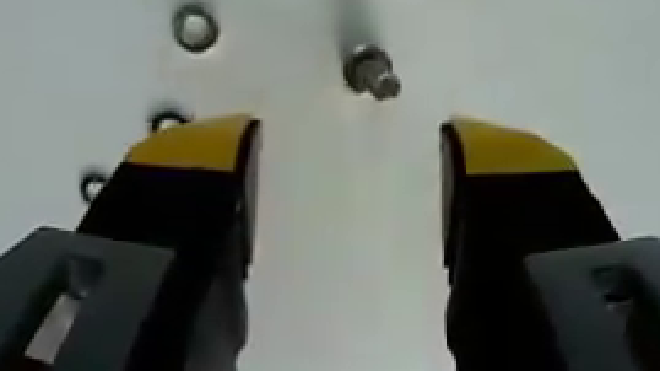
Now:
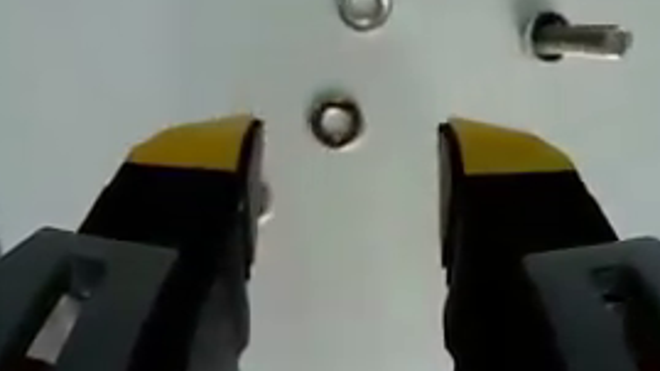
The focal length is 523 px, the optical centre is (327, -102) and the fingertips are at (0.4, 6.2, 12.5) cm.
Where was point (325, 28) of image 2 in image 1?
[158, 49]
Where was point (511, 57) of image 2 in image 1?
[333, 86]
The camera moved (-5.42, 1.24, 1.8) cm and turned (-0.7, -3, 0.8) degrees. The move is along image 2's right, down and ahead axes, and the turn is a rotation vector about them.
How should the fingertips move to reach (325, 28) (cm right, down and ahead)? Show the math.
In image 1: (158, 49)
Lens distortion: noticeable, but triangulation still works here
Without the rotation = (158, 49) rotated by (0.7, 3, -0.8) degrees = (190, 42)
Disparity in x = 190 - 325 = -135 px
Pixels from centre = 190 - 327 = -137 px
Depth = (focal length · move right - pixels from centre · move ahead) / disparity = (523 · (-5.42) - (-137) · 1.8) / (-135) = (-2834.66 - (-246.6)) / (-135) = -2588.06 / (-135) = 19.2 cm
Right of the camera = (x - centre x) · depth / focal length = (325 - 327) · 19.2 / 523 = -0.1 cm
Down from the camera = (y - centre y) · depth / focal length = (28 - (-102)) · 19.2 / 523 = 4.8 cm
From the fingertips = (right, down, depth) - fingertips = (-0.1, 4.8, 19.2) - (0.4, 6.2, 12.5) = (-0.5, -1.4, 6.7) cm
Between the fingers? no
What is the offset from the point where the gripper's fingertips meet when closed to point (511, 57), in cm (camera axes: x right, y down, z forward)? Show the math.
In image 1: (333, 86)
Lens distortion: too large to triangulate
Estimated depth ≈ 17.9 cm
Right of the camera ≈ 6.8 cm
Down from the camera ≈ 5.9 cm
From the fingertips = (right, down, depth) - fingertips = (6.8, 5.9, 17.9) - (0.4, 6.2, 12.5) = (6.4, -0.3, 5.4) cm
Between the fingers? no
